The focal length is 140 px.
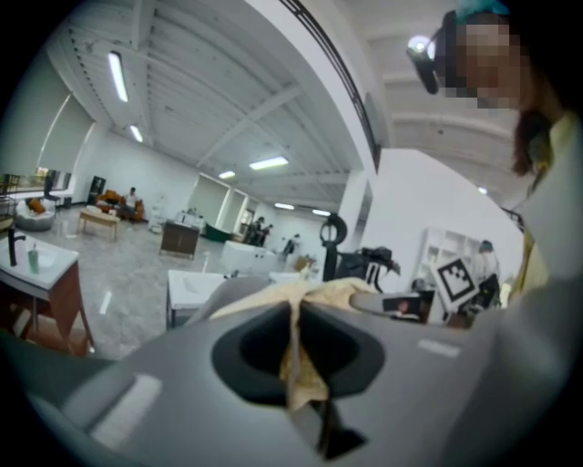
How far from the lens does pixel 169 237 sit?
7.610 feet

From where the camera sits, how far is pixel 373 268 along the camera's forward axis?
1.196m

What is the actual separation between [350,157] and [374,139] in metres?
2.024

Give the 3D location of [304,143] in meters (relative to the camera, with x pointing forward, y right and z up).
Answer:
(2.133, 0.213, 1.570)

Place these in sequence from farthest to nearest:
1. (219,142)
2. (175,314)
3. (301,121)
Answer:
(219,142) → (301,121) → (175,314)

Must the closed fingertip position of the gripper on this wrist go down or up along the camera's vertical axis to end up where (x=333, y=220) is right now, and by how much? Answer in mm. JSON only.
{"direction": "up", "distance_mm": 125}

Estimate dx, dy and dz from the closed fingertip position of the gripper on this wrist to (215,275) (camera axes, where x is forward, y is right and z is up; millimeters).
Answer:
(935, -657, -295)

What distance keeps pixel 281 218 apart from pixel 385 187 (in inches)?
201.76

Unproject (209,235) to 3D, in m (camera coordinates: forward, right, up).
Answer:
(5.092, -3.396, -0.082)

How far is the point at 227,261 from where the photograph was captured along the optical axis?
3.262 meters

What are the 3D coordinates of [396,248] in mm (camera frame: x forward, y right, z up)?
(2127, 1884, -268)

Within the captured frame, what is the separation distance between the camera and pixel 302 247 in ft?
19.425

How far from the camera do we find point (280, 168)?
3373 millimetres

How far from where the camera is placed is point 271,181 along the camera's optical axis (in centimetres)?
411.6

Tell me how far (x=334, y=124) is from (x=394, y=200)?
1.992 meters

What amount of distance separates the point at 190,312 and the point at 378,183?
3.506 m

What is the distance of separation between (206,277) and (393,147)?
15.187ft

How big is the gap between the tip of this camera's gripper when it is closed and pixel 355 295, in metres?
0.117

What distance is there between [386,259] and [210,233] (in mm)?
5786

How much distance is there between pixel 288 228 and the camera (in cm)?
665.1

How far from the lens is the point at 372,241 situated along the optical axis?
2.441 meters

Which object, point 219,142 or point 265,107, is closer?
point 265,107

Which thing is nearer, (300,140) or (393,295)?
(393,295)

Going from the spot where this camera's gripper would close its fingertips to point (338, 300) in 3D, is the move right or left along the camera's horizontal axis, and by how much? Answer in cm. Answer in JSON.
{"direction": "right", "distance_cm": 5.9}

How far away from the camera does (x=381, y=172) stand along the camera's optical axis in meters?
2.614

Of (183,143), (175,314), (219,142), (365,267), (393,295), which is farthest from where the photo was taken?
(183,143)

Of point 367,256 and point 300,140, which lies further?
point 300,140
